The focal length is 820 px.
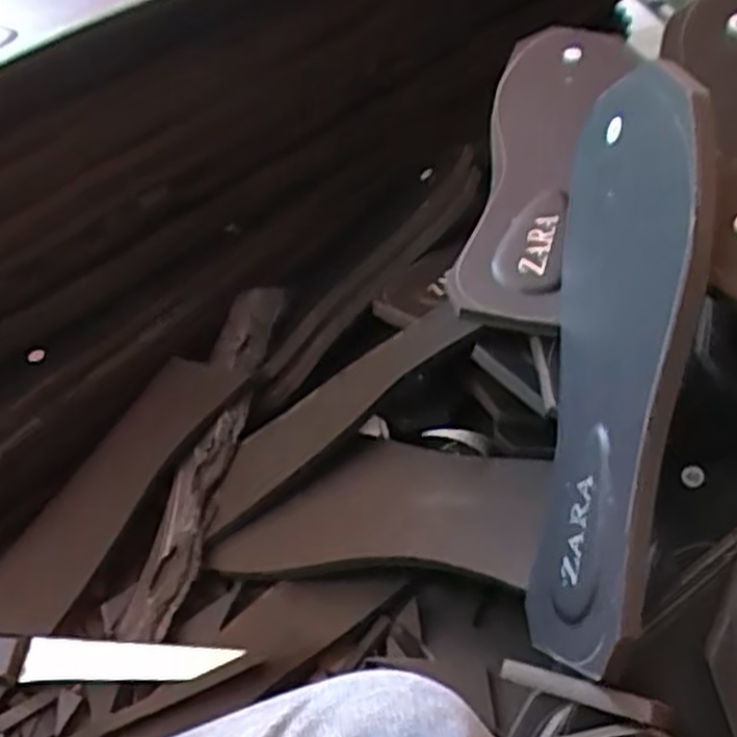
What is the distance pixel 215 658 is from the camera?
45.2 centimetres

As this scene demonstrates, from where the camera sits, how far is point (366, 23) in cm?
63.1

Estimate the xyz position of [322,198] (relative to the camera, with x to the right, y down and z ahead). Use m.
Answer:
(-0.035, -0.132, 0.641)

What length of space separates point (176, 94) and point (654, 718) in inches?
17.44

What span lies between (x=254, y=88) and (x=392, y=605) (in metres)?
0.349

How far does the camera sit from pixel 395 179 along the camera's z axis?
65.9cm

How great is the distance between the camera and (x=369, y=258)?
0.593 metres

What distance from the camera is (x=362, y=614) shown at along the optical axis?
1.511ft

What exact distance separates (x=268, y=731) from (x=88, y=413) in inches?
11.49

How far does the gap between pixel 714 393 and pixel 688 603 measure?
101 mm

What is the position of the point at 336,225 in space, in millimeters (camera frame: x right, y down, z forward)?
(-25, -112, 649)

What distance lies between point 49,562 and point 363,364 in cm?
22.7

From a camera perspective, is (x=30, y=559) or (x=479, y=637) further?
(x=30, y=559)

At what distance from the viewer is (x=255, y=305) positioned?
584 millimetres

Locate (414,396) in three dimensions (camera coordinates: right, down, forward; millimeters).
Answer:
(29, 18, 529)

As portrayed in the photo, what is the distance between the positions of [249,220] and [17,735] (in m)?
0.366

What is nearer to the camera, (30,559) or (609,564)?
(609,564)

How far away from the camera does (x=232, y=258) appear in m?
0.612

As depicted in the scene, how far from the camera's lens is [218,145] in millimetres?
570

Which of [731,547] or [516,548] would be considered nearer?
[731,547]

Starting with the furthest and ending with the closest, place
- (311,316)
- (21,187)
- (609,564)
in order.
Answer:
(311,316) > (21,187) > (609,564)

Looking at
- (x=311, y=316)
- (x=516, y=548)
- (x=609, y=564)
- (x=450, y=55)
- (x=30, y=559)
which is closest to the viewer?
(x=609, y=564)

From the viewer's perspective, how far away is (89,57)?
474 millimetres
